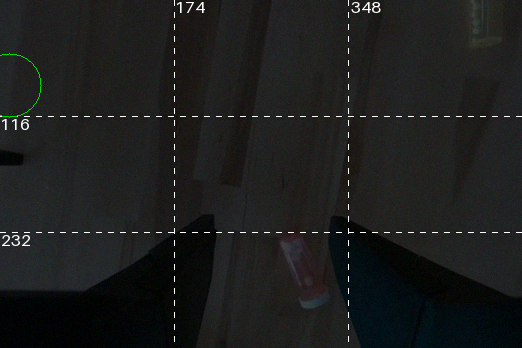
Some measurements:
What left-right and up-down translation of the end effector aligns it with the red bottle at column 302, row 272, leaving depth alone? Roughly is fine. right: 38 mm; down: 125 mm
